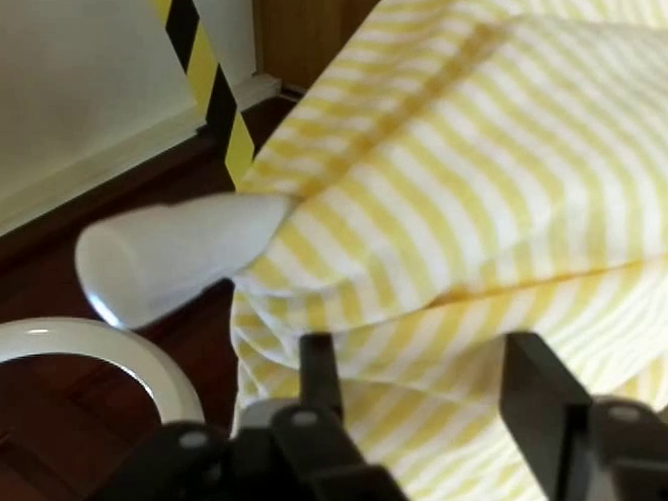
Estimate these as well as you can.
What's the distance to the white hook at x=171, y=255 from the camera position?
4.9 inches.
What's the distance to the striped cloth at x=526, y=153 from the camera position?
6.1 inches.
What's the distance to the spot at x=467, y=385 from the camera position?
6.7 inches.
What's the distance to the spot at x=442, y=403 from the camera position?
6.9 inches.
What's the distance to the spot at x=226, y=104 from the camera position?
31.6 inches.
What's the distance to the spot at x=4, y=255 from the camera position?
57.8 inches.
